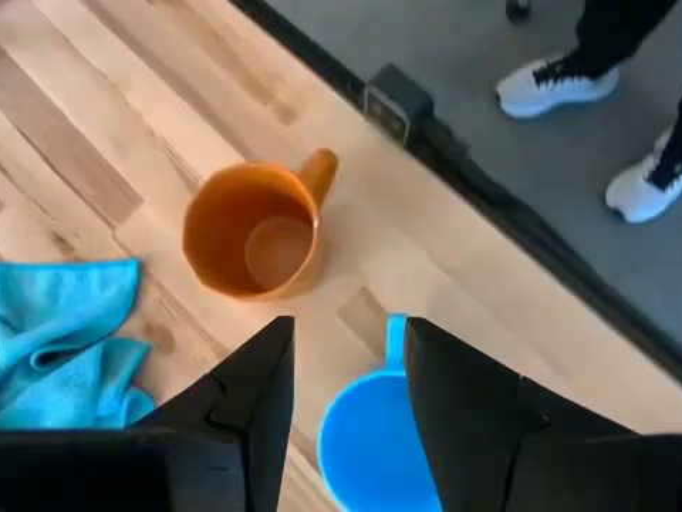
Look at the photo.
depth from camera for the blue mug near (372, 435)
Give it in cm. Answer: Roughly 27.7 centimeters
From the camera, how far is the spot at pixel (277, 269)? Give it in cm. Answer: Roughly 37.7 centimeters
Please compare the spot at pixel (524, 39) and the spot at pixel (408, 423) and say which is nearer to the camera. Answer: The spot at pixel (408, 423)
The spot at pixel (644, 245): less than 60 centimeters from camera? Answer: No
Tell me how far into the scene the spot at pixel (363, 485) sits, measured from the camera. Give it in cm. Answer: Roughly 26.4 centimeters
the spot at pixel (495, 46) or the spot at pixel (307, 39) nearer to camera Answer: The spot at pixel (307, 39)
